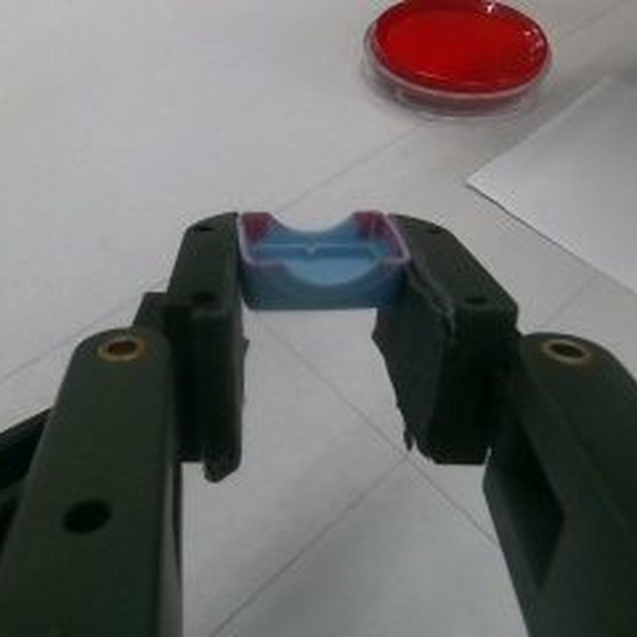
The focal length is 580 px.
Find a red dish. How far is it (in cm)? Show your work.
Position in the image: (460, 49)
Endpoints: (370, 54), (548, 54)
Apparent size = 548 - 370 = 178 px
Actual size ≈ 7.5 cm
Depth = focal length · actual size / apparent size = 580 · 7.5 / 178 = 24.4 cm
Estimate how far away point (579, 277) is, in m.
0.185
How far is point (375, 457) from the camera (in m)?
0.149
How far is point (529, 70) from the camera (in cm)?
23.5
